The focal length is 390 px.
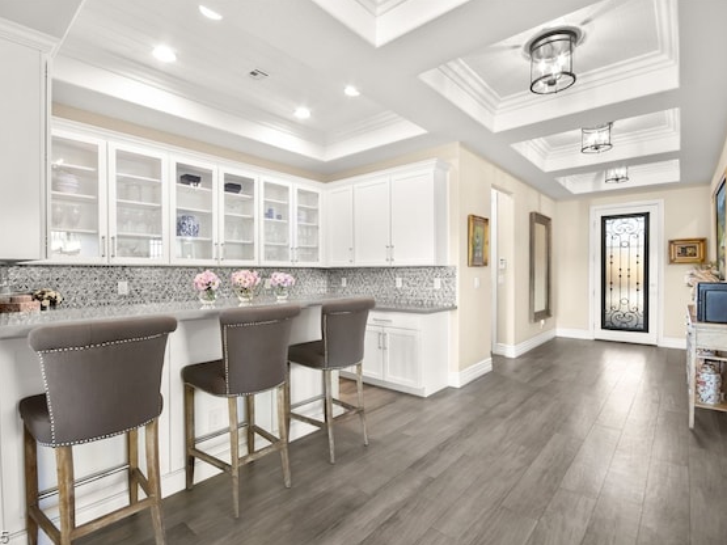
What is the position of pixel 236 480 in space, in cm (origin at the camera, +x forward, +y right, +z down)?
(199, -66, 108)

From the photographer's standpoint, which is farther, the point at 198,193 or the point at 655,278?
the point at 655,278

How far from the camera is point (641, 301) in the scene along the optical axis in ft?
22.2

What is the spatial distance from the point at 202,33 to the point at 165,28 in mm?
228

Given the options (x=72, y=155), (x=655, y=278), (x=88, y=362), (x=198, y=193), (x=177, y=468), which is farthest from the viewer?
(x=655, y=278)

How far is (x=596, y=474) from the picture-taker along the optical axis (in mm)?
2438

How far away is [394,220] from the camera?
449 centimetres

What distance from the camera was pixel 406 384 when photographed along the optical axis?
4025mm

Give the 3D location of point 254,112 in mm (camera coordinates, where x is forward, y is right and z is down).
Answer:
(3904, -1101, -1622)

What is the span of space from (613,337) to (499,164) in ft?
13.5

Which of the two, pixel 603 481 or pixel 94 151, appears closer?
pixel 603 481

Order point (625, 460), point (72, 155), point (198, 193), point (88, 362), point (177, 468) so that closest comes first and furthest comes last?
point (88, 362)
point (177, 468)
point (625, 460)
point (72, 155)
point (198, 193)

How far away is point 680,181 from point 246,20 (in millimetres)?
6696

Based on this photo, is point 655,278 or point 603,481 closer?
point 603,481

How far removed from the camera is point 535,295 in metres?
6.29

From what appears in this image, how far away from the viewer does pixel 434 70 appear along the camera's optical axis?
2928mm

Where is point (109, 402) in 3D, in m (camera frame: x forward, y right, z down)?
(1.51, -1.01, 0.52)

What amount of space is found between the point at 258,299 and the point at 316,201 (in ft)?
6.53

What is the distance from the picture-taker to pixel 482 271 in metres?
4.85

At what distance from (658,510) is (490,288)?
10.4ft

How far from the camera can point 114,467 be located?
1.95 m

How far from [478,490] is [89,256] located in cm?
343

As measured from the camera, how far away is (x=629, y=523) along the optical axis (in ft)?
6.45
